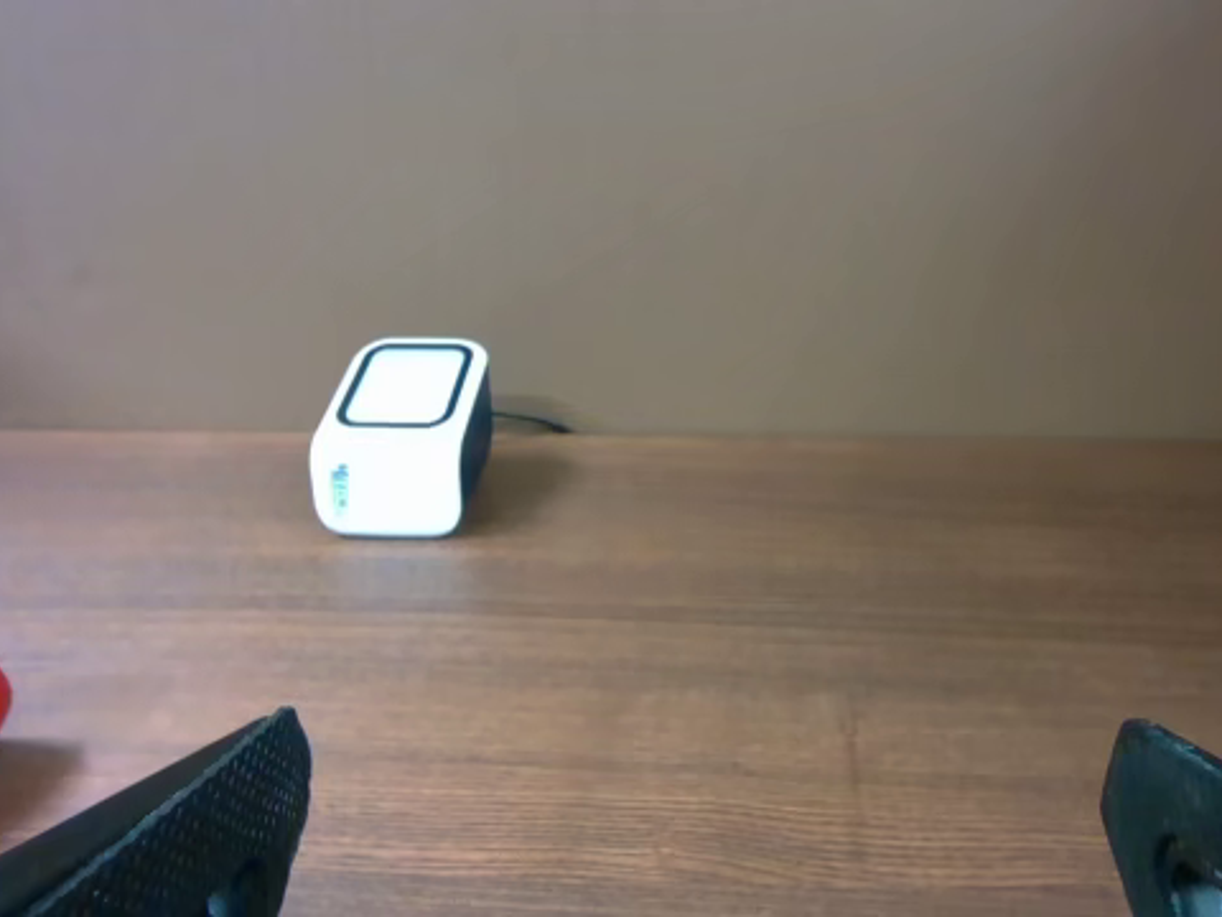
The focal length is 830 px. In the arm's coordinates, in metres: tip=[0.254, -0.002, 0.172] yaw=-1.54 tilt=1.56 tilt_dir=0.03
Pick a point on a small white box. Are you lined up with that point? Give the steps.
Small white box: pixel (400, 436)
Spot straight below the gripper: below the image
Offset right in the image ≈ -0.180 m
Offset up in the image ≈ 0.371 m
Image right, in the arm's axes = (cos(yaw), sin(yaw)) = (cos(-1.54), sin(-1.54)) = (0.031, -1.000)
Image up, in the arm's axes = (-sin(yaw), cos(yaw)) = (1.000, 0.031)
Move = offset right × image right + offset up × image up = -0.180 × (0.031, -1.000) + 0.371 × (1.000, 0.031) = (0.365, 0.192) m
Goal = tip + move = (0.254, -0.002) + (0.365, 0.192) = (0.619, 0.190) m
Distance to move = √(0.365² + 0.192²) = 0.412 m
Lined up (within 0.02 m)? 0.412 ≥ 0.02, so no
